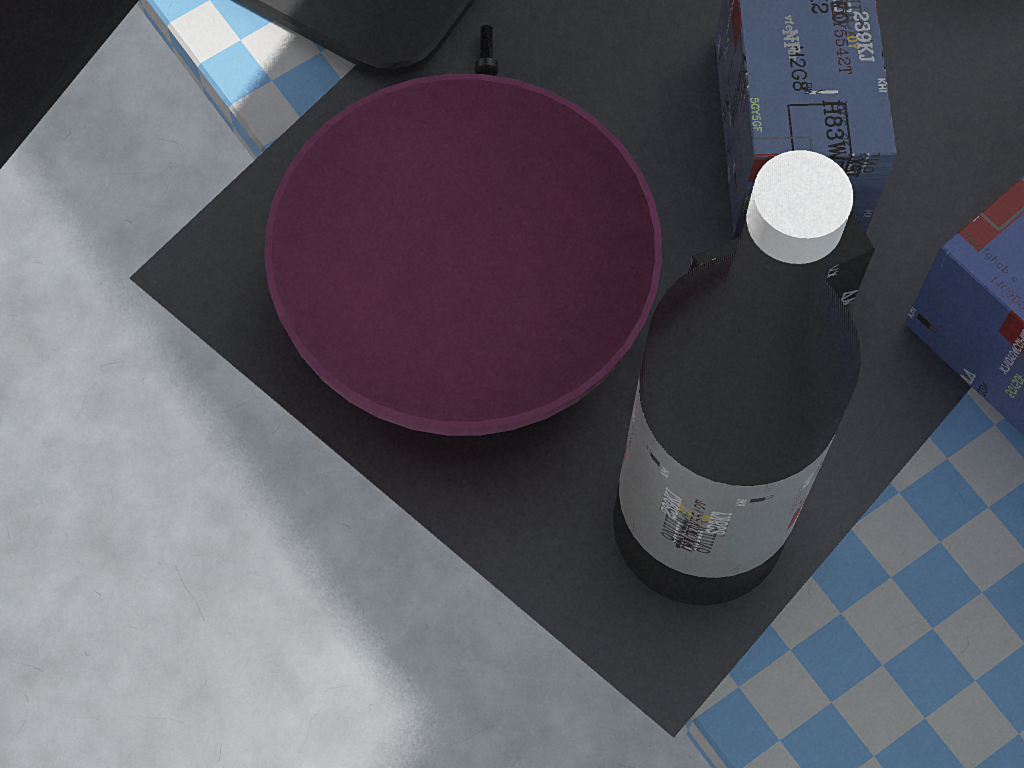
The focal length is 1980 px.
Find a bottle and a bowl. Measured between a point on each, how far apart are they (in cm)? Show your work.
Bottle: pixel (740, 394), depth: about 66.9 cm
Bowl: pixel (463, 253), depth: about 91.7 cm
Offset in the image plane: about 11.9 cm
Depth offset = 91.7 - 66.9 = 24.8 cm
Total distance = sqrt(offset in the image plane^2 + depth offset^2) = sqrt(11.9^2 + 24.8^2) = 27.5 cm
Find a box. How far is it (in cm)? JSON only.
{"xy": [804, 93], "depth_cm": 87.2}
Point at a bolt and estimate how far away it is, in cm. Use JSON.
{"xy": [486, 53], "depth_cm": 95.5}
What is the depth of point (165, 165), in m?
1.74
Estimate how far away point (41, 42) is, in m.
0.78
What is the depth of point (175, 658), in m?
1.57
